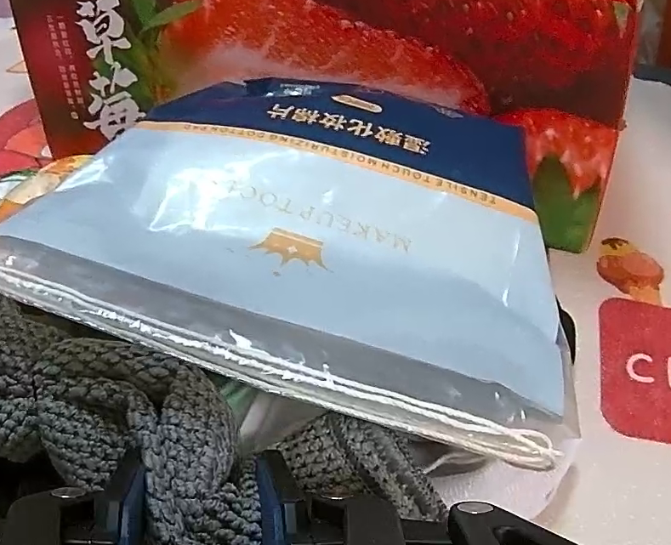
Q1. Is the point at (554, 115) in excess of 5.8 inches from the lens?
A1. Yes.

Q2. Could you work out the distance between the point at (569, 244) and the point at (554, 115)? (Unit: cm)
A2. 7.0 centimetres

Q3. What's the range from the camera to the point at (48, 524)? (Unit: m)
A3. Estimated at 0.076 metres.

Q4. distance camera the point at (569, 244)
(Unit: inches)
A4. About 12.2 inches from the camera.

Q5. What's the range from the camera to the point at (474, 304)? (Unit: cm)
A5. Its depth is about 18.5 centimetres.

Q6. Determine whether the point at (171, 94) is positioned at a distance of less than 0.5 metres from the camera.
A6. Yes.

